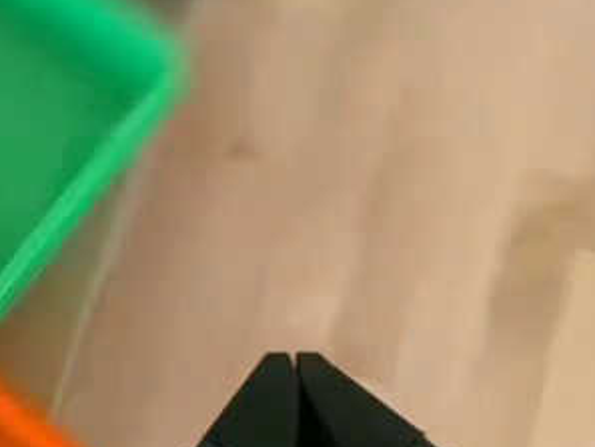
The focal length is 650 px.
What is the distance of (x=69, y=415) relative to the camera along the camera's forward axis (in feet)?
1.234

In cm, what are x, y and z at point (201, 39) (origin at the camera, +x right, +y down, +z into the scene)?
(-6.6, -12.3, 43.5)

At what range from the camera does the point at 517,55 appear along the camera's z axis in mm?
467

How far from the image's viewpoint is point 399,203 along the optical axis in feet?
1.430

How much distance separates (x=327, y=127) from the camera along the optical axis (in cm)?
43.7

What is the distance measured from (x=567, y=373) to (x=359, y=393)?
1.280 feet

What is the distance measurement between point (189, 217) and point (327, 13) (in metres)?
0.170

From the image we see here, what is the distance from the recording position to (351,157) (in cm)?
43.6

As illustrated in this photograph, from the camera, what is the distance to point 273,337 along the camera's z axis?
40.6cm

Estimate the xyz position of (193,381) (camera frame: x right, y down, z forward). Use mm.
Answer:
(-66, 99, 393)

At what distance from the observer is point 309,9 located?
45.1 centimetres

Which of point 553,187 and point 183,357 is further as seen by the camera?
point 553,187

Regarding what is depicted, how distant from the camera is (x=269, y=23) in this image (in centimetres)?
44.5

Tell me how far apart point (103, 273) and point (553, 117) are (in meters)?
0.319

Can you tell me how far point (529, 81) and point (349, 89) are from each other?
4.90 inches

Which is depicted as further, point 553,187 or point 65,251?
point 553,187

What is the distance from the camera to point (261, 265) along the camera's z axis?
16.26 inches

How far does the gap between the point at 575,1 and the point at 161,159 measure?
30.8cm

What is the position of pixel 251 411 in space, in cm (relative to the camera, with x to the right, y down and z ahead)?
(-0.6, 2.4, 8.1)

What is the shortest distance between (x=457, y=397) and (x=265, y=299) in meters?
0.138
